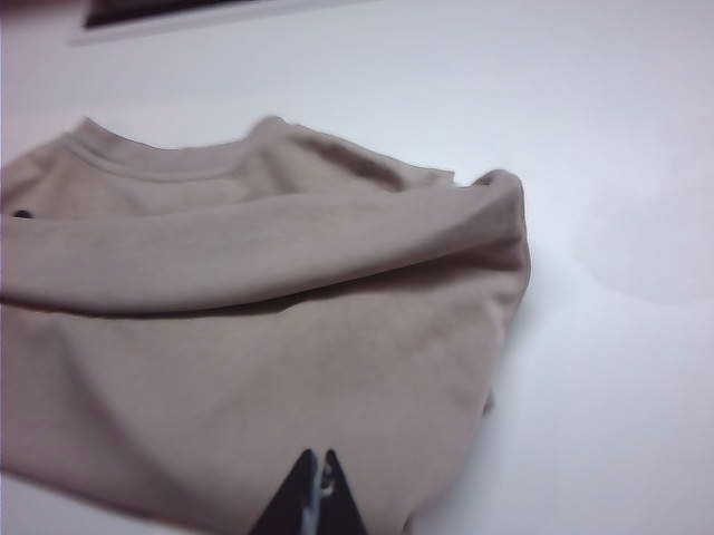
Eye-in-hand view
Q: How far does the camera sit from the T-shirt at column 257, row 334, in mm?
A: Around 287 mm.
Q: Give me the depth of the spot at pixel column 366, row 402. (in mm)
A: Around 248 mm.
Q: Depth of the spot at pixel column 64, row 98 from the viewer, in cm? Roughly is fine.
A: Around 43 cm.
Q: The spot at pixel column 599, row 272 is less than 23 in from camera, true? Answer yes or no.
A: Yes.
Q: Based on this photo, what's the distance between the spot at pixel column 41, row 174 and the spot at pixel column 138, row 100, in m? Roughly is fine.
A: Around 0.10 m.
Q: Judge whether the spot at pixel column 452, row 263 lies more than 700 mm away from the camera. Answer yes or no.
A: No.
